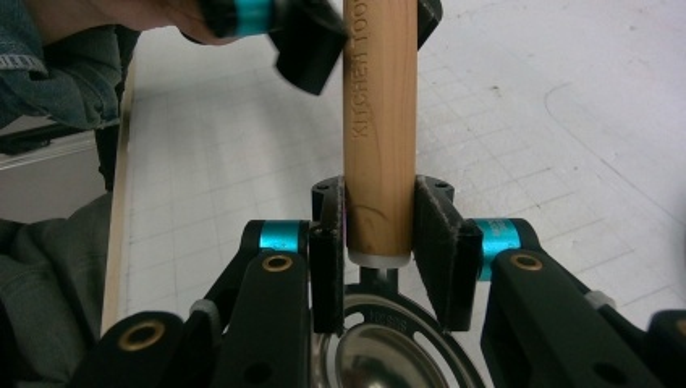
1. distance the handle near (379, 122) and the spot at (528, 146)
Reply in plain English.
From the handle near (379, 122) to the spot at (528, 146) it is 17.0 cm.
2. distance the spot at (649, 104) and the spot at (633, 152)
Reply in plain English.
From the spot at (649, 104) to the spot at (633, 152) it is 5.4 cm.
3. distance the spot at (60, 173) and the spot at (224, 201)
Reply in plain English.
From the spot at (60, 173) to the spot at (224, 201) it is 131.4 cm.
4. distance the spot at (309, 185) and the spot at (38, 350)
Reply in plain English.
From the spot at (309, 185) to the spot at (38, 350) it is 20.8 cm.
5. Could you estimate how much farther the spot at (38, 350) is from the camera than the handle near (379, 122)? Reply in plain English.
Taking the handle near (379, 122) as the reference, the spot at (38, 350) is farther away by 14.3 cm.
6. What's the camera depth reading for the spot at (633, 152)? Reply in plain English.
The z-distance from the camera to the spot at (633, 152) is 20.7 cm.
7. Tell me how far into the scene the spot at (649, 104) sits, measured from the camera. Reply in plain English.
In camera coordinates, the spot at (649, 104) has a depth of 23.3 cm.
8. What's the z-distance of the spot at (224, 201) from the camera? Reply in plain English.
The estimated depth of the spot at (224, 201) from the camera is 20.4 cm.
